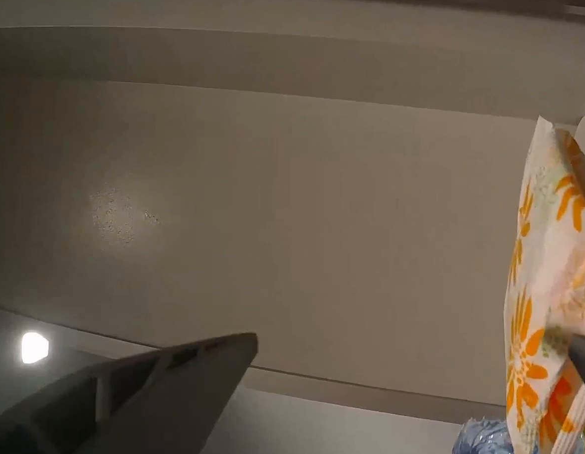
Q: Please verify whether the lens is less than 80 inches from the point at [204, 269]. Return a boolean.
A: True
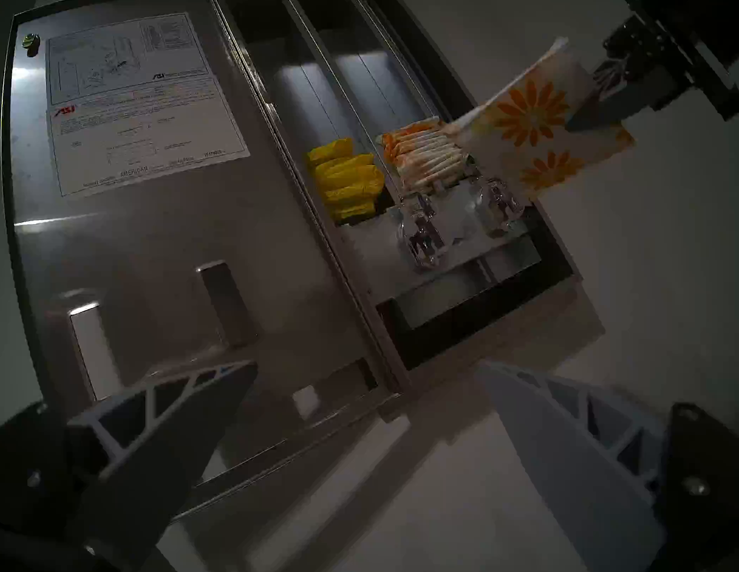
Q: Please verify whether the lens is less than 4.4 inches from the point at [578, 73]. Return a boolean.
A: False
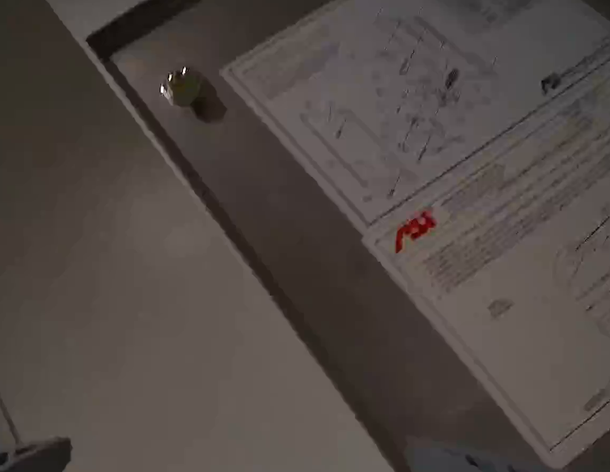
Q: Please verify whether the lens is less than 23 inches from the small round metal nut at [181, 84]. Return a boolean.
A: True
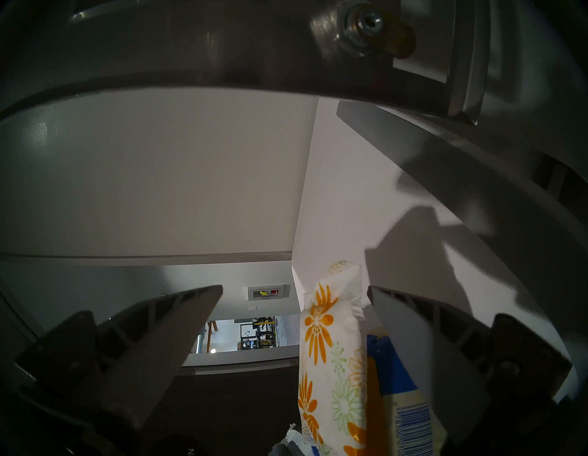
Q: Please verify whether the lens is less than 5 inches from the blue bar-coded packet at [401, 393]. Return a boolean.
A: True
